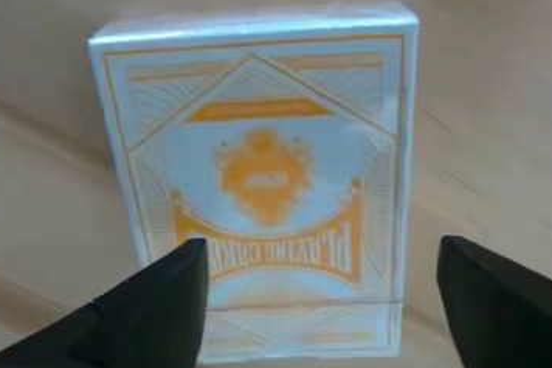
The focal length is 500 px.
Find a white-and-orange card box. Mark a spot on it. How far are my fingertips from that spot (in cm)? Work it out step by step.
Where the fingertips would meet: at (328, 257), depth ≈ 11.0 cm
White-and-orange card box: at (258, 100), depth ≈ 10.4 cm
Ahead = object depth - fingertip depth = 10.4 - 11.0 = -0.6 cm
Right of the fingertips ≈ -1.5 cm
Down from the fingertips ≈ -3.3 cm
Total distance = √(ahead² + right² + down²) = √((-0.6)² + (-1.5)² + (-3.3)²) = 3.7 cm
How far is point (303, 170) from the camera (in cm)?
11.1
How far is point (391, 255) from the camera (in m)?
0.123
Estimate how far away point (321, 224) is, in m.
0.118
